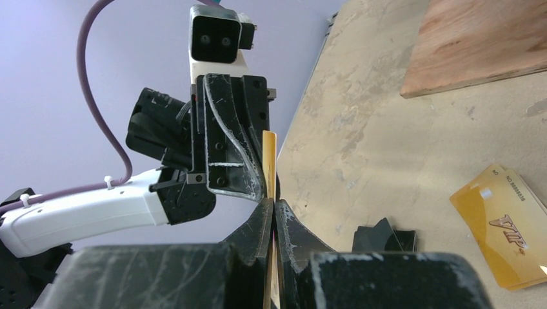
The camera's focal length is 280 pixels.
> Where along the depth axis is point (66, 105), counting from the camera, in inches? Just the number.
24.0
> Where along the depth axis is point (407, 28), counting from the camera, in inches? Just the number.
18.2
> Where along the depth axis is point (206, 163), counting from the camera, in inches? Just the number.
9.7
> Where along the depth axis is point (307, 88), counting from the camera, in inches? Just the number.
29.3
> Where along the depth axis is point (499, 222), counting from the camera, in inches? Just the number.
9.1
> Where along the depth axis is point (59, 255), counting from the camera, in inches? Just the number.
14.9
